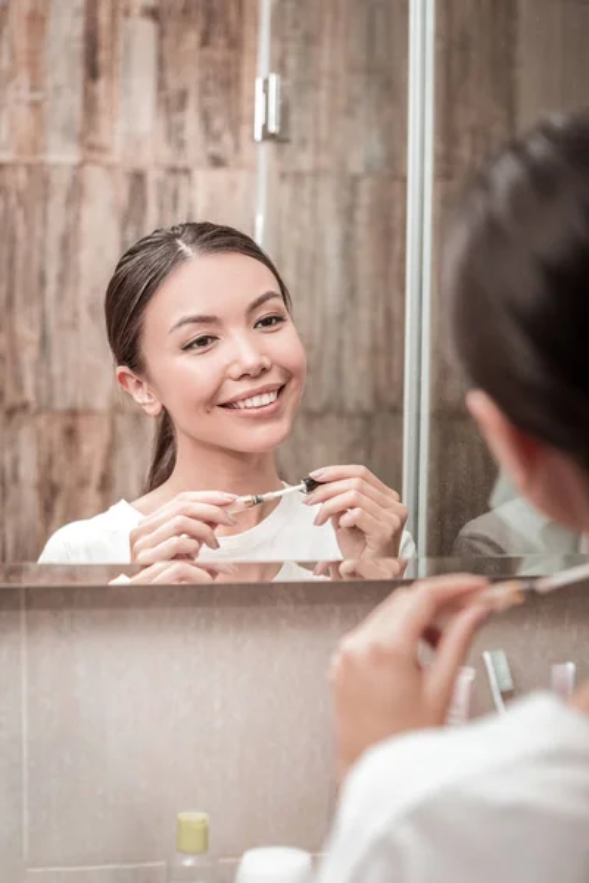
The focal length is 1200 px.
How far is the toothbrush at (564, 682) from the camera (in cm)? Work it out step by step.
Opposite edges: (565, 662), (565, 698)
Real size across the view: about 3.2 cm
Size in the image = 698 - 662 = 36 px
Depth = focal length * real size / size in the image = 1200 * 3.2 / 36 = 106.7 cm
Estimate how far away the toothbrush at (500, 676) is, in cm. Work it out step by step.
Opposite edges: (489, 650), (504, 709)
Real size across the view: about 5.6 cm
Size in the image = sqrt((504 - 489)^2 + (709 - 650)^2) = 61 px
Depth = focal length * real size / size in the image = 1200 * 5.6 / 61 = 110.2 cm
